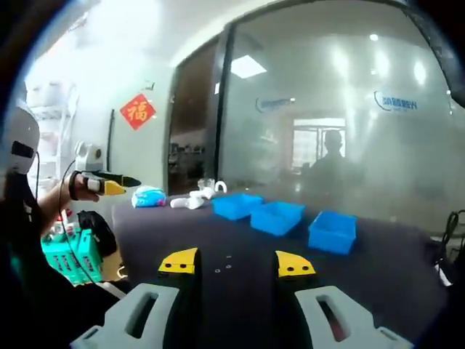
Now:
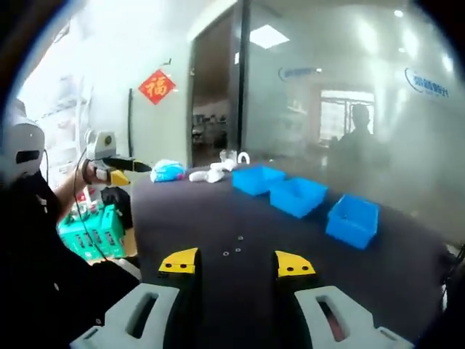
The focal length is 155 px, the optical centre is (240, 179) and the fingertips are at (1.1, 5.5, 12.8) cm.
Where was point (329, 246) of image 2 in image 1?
[313, 256]
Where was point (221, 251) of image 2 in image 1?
[212, 268]
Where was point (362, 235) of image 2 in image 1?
[344, 241]
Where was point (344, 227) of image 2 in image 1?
[325, 237]
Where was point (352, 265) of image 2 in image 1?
[338, 268]
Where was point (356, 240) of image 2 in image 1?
[338, 247]
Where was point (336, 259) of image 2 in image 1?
[321, 265]
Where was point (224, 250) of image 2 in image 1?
[215, 267]
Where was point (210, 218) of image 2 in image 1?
[196, 240]
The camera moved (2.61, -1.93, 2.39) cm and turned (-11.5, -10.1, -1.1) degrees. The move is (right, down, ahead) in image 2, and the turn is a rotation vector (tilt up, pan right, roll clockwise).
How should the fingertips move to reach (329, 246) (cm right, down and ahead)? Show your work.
In image 1: (313, 256)
Lens distortion: too large to triangulate
Depth by eye ≈ 25.8 cm
Right of the camera ≈ 18.3 cm
Down from the camera ≈ 13.7 cm
Offset = (right, down, depth) - fingertips = (18.3, 13.7, 25.8) - (1.1, 5.5, 12.8) = (17.2, 8.2, 13.0) cm
Would closing now pinch that exact spot? no
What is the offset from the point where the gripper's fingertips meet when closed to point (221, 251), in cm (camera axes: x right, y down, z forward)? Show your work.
In image 1: (212, 268)
Lens distortion: too large to triangulate
Depth by eye ≈ 25.6 cm
Right of the camera ≈ -3.5 cm
Down from the camera ≈ 12.9 cm
Offset = (right, down, depth) - fingertips = (-3.5, 12.9, 25.6) - (1.1, 5.5, 12.8) = (-4.6, 7.4, 12.8) cm
Would closing now pinch that exact spot? no
